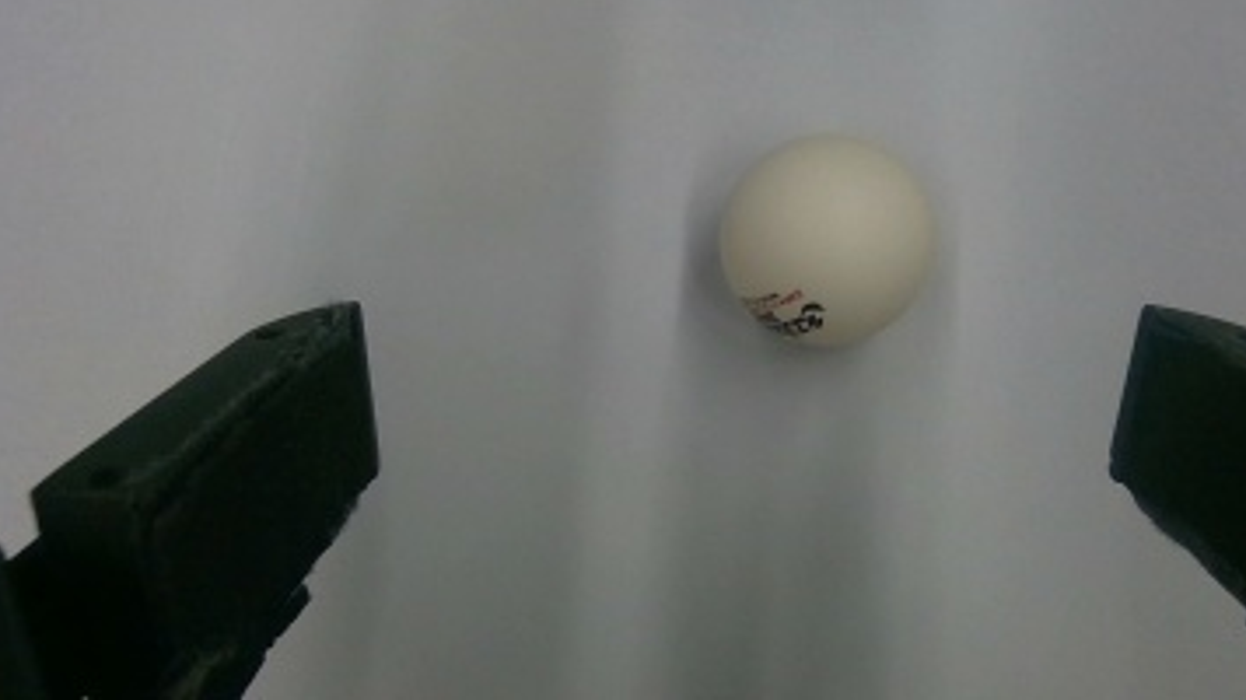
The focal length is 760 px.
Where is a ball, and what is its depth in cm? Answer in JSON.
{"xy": [824, 239], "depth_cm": 13.0}
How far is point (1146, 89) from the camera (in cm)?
16.5
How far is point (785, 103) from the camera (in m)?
0.17
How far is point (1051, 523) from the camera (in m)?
0.15
